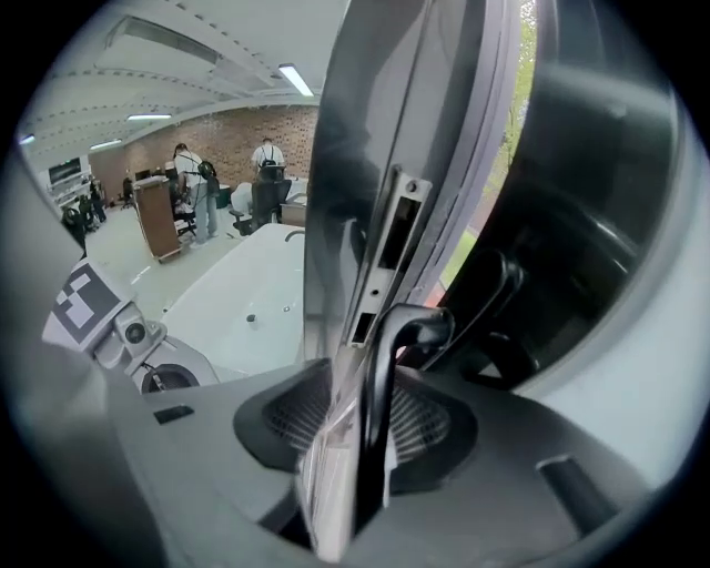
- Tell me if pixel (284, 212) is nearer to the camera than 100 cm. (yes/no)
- No
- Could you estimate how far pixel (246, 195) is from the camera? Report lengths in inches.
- About 114.5 in from the camera.
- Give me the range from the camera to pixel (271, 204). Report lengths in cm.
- I'd say 149.2 cm.
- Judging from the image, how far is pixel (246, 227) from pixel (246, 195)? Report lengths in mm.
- 2208 mm
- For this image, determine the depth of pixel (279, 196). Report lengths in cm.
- Around 153.5 cm.
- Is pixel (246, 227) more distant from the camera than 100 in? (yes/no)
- No
